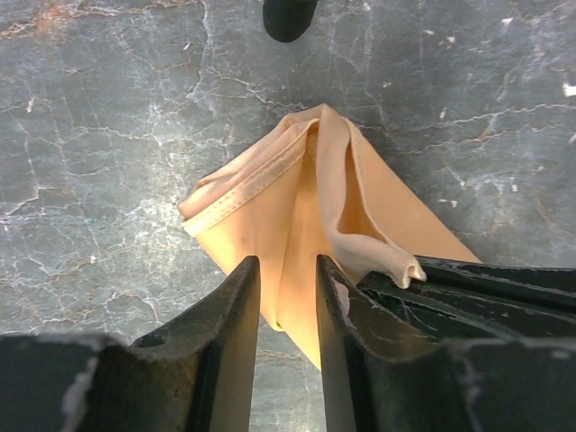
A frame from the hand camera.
- Looking at this photo, what's the depth of the surface at (267, 123)? No need to be exact.
- 174 mm
- Guess how far the surface at (407, 16) is from the lens. No need to be exact.
- 168 mm
- how far is it the surface at (421, 57) to the surface at (407, 16)
No need to be exact.
- 18 mm
- Straight-line distance, the surface at (98, 113) to the surface at (27, 174)? No need to be exact.
- 42 mm
- depth check: the surface at (27, 174) vs the surface at (521, 262), which is farther
- The surface at (521, 262)
- I'd like the distance from the camera to the surface at (98, 113). No need to be exact.
- 168 mm
- how far away is the surface at (421, 57) from the camera in this shot
No need to be exact.
- 172 mm
- what is distance of the surface at (565, 139) to the camera
No need to be exact.
- 186 mm
